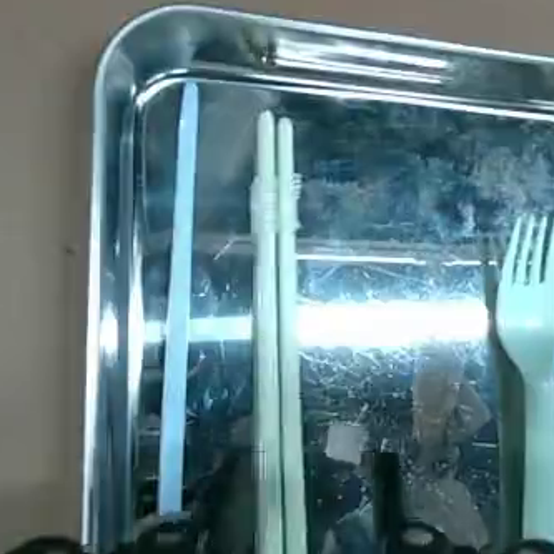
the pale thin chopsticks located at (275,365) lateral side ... left
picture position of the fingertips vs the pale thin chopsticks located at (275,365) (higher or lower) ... lower
